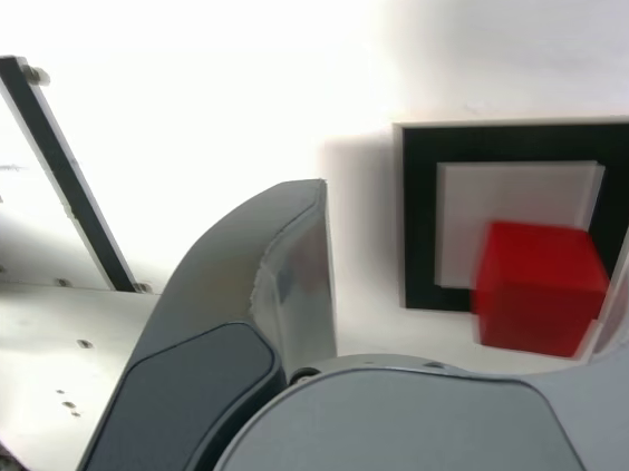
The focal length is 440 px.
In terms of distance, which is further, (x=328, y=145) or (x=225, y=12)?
(x=328, y=145)

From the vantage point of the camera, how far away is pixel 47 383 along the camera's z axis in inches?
15.81

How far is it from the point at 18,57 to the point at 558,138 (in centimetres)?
24.0

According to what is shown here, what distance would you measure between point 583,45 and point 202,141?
0.159 meters

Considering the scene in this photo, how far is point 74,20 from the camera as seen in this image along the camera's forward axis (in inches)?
7.23

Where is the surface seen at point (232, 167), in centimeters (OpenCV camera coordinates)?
(-4.0, -3.3, 21.0)

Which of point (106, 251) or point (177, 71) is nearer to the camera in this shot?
point (177, 71)

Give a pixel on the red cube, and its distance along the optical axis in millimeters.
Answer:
[540, 287], 160 millimeters

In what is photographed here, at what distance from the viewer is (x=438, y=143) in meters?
0.179

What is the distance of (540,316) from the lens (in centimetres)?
16.7

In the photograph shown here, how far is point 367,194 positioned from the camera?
202 mm

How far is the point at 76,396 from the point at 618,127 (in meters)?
0.454

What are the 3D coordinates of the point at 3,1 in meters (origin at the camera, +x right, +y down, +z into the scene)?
(-0.134, -0.101, 0.186)

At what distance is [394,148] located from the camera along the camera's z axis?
0.185 m

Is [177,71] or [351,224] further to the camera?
[351,224]

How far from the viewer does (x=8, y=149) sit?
237 millimetres

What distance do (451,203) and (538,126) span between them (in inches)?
1.87

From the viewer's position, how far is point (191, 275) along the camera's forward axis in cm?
8.9
